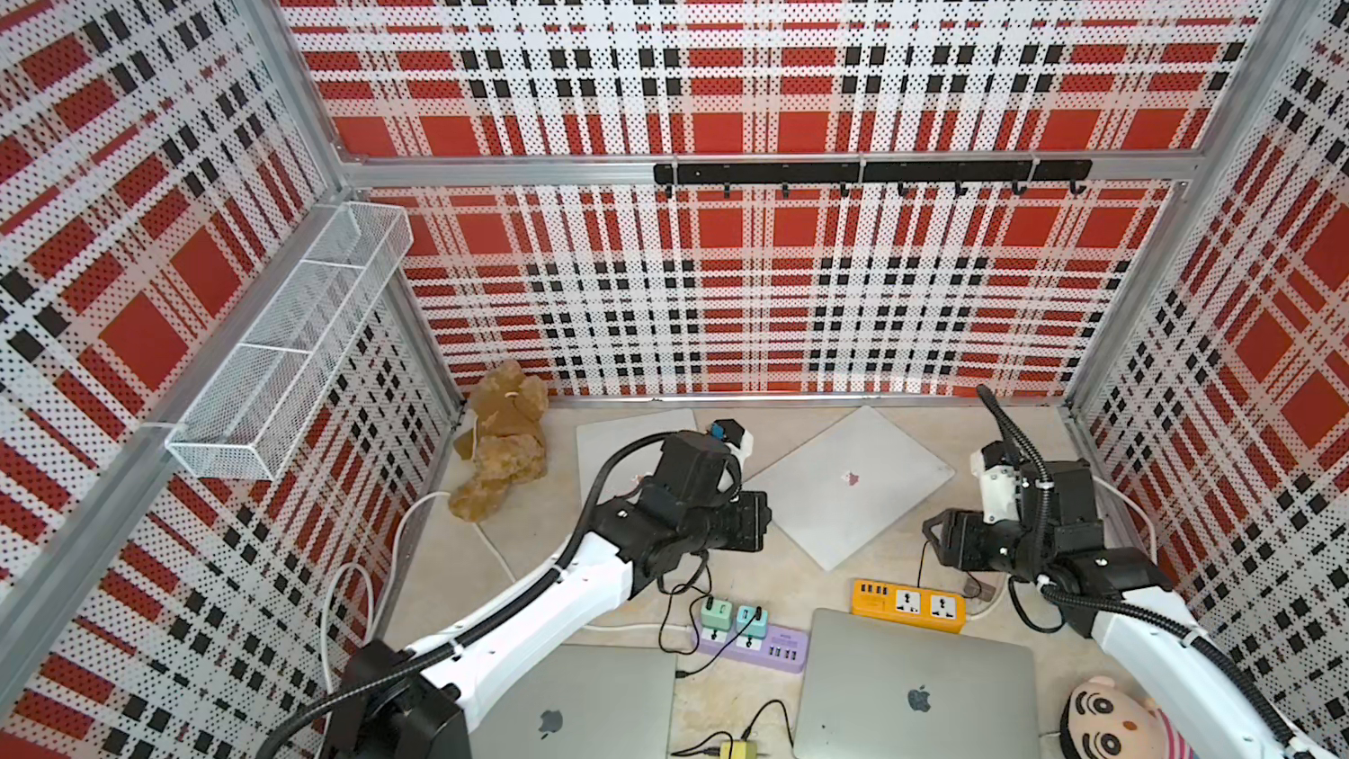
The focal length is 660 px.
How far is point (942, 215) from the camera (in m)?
0.998
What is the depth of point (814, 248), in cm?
104.5
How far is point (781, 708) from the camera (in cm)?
86.2
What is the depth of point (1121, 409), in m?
1.153
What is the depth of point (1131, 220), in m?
0.995
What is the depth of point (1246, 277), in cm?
86.5
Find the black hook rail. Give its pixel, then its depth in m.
(845, 174), 0.906 m
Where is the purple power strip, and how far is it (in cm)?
(783, 647), 89.3 cm
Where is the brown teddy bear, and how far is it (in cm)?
(505, 442), 97.1 cm
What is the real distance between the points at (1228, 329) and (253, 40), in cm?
128.1
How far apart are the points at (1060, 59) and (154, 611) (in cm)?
117.9
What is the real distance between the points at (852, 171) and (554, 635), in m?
0.726
